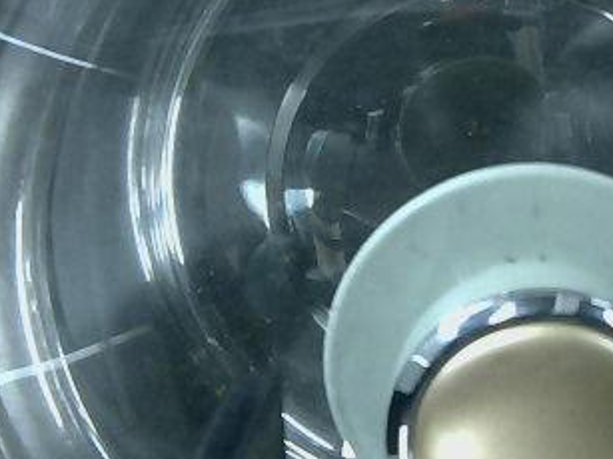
<question>I'm trying to tell which is farther from the camera, pixel (434, 432) or pixel (602, 146).</question>
<answer>Pixel (602, 146) sits farther back.</answer>
<question>Distance of pixel (558, 364) from the lens in cm?</question>
<answer>13.1 centimetres from the camera.</answer>
<question>Which of these is closer to the viewer: pixel (540, 406) or pixel (182, 440)?</question>
<answer>Going with pixel (540, 406).</answer>
